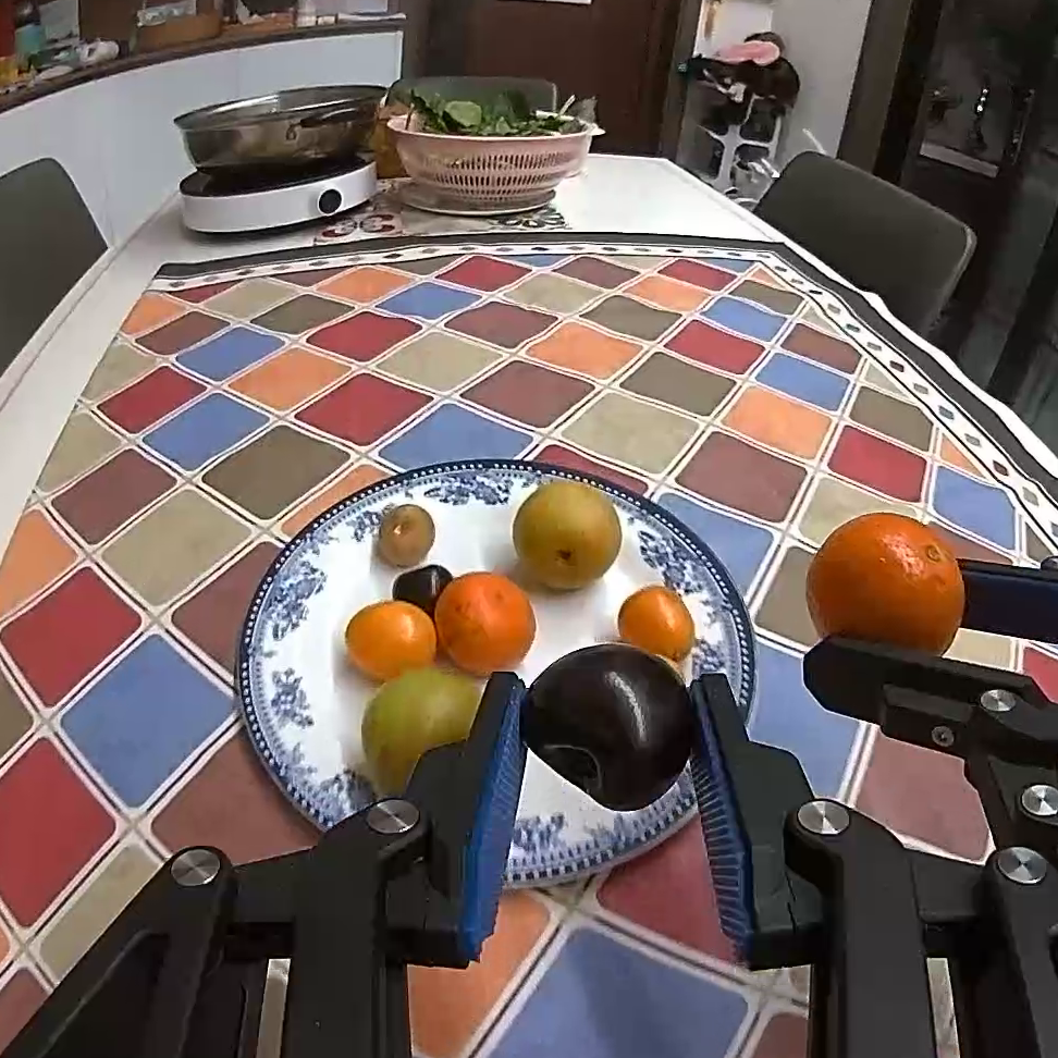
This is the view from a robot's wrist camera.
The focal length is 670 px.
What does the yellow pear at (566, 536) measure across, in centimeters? I'd estimate 4.8 cm.
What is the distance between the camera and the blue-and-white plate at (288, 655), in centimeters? Somewhere near 25.1 cm.
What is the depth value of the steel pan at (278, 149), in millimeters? That's 573 mm.
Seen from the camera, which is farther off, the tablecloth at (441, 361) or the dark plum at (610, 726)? The farther one is the tablecloth.
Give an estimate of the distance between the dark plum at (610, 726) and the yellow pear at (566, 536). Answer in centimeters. ~18.1 cm
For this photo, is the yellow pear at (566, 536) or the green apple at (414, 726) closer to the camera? The green apple is nearer.
